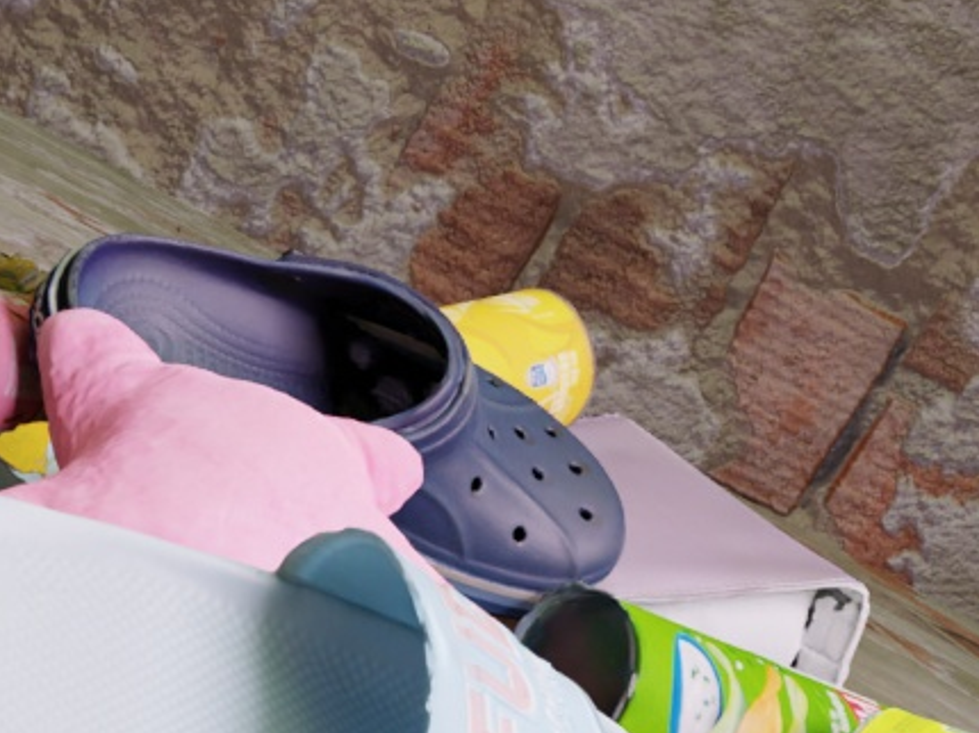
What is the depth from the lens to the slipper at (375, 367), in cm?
78.5
